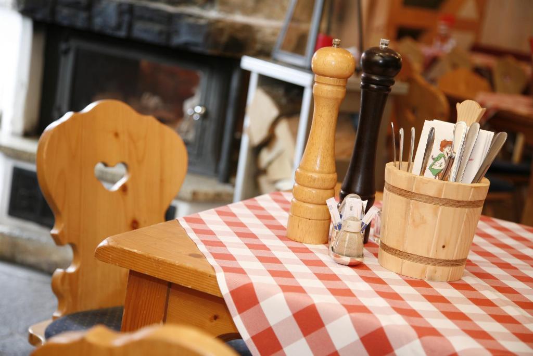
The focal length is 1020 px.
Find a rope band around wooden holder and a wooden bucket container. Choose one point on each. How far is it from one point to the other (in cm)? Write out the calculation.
Rope band around wooden holder: at (433, 198), depth: about 139.3 cm
Wooden bucket container: at (428, 224), depth: about 140.1 cm
Difference in the image plane: about 3.6 cm
Depth difference = 140.1 - 139.3 = 0.8 cm
Total distance = sqrt(difference in the image plane^2 + depth difference^2) = sqrt(3.6^2 + 0.8^2) = 3.7 cm
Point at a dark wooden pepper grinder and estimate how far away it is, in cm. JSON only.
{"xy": [369, 120], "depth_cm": 154.2}
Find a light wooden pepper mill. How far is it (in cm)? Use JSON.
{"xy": [320, 148], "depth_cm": 151.1}
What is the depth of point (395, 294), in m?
1.361
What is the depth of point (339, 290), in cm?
134.7
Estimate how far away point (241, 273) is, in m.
1.353
